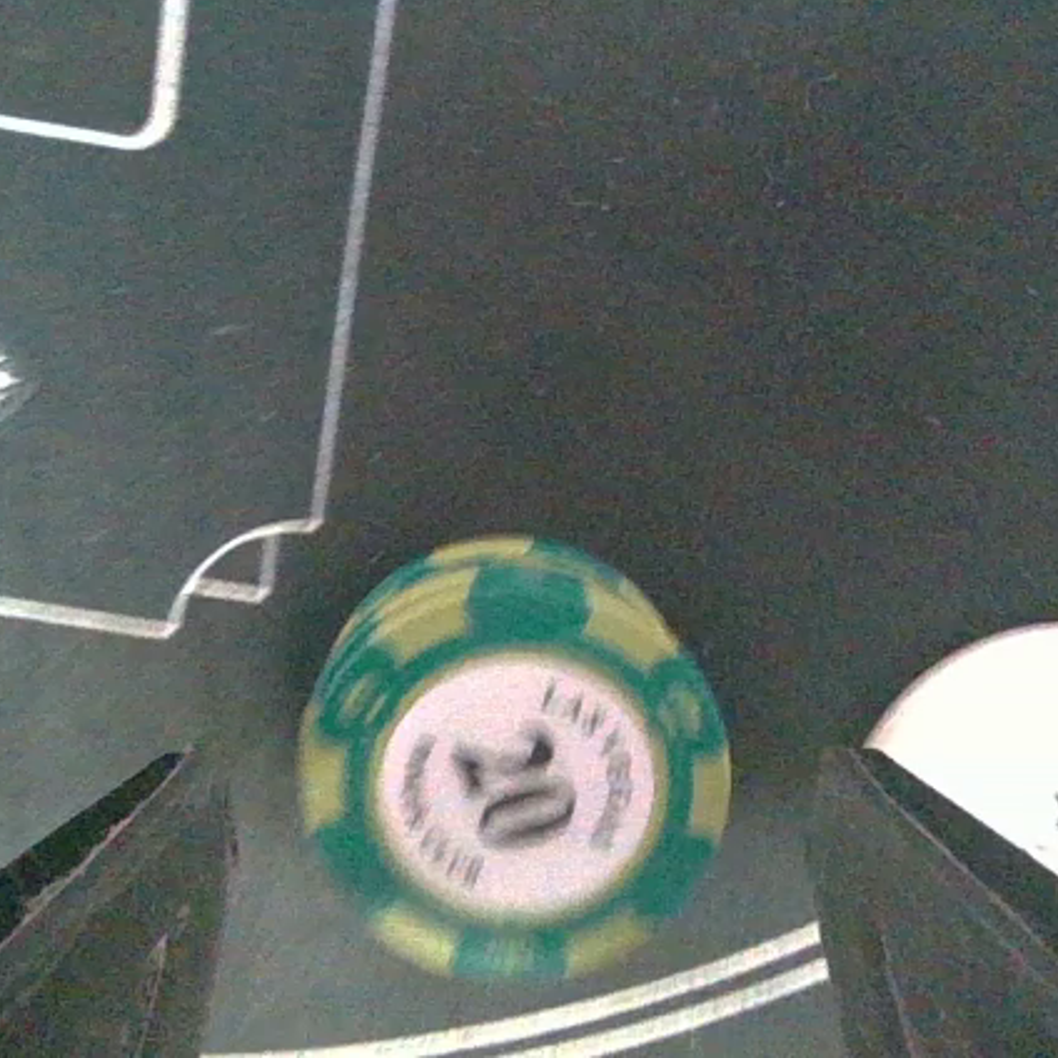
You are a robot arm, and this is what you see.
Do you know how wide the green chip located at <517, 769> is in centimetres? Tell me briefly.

The real width of the green chip located at <517, 769> is roughly 3.9 cm.

